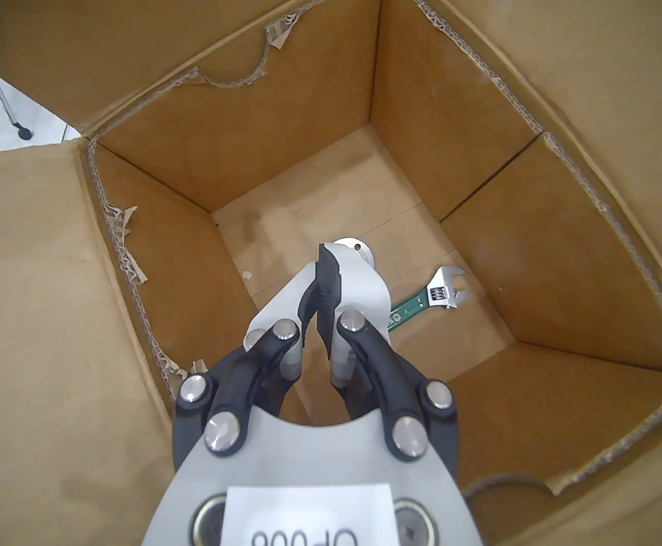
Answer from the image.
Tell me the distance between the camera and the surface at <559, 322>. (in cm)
Roughly 16.8cm from the viewpoint.
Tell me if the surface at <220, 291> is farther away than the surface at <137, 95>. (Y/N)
Y
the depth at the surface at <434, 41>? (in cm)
I'd say 13.9cm.
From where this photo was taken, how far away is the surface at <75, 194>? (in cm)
I'd estimate 13.6cm.
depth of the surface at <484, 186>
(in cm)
The depth is 17.2cm.
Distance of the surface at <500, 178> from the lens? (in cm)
It's about 15.4cm away.
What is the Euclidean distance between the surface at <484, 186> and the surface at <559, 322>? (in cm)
I get 11.3cm.
